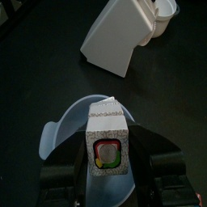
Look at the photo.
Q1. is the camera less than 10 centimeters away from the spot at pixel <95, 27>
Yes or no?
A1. no

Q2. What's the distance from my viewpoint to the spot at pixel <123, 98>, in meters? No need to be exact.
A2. 0.28 meters

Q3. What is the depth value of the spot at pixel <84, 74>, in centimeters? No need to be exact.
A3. 29 centimeters

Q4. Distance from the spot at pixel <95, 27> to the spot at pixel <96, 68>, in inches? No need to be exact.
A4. 3 inches

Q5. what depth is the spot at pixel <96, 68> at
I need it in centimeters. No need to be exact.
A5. 30 centimeters

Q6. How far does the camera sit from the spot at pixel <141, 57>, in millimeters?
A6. 330 millimeters

